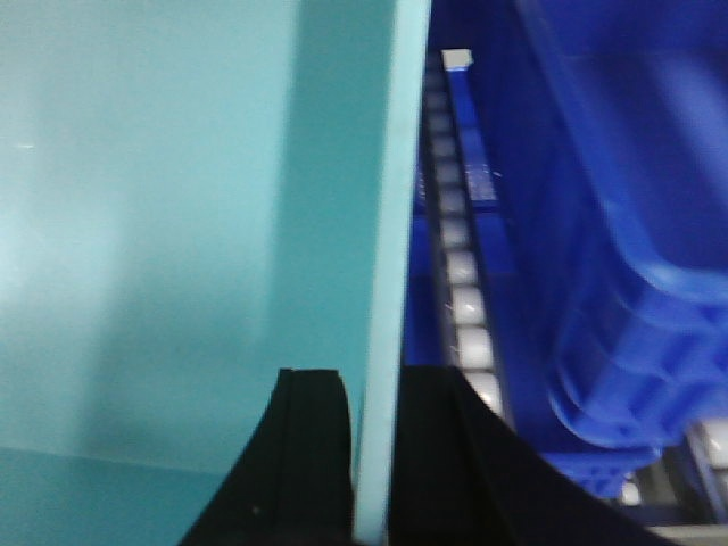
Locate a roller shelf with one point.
(461, 274)
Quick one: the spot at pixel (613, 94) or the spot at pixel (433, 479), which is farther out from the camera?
the spot at pixel (613, 94)
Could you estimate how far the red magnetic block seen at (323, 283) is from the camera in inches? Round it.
red magnetic block not visible
